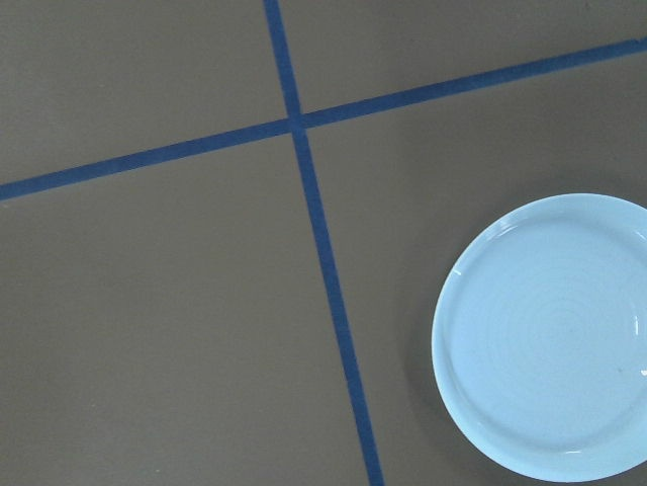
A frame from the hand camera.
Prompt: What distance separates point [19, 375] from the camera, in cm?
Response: 32.2 centimetres.

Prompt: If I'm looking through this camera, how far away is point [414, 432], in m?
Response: 0.326 metres.

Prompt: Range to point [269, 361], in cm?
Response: 32.3 centimetres.

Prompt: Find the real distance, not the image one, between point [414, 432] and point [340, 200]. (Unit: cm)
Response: 16.6 centimetres.

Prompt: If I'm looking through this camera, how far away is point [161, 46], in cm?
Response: 31.8 centimetres.

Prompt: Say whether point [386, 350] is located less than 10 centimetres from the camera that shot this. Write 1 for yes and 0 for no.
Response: 0

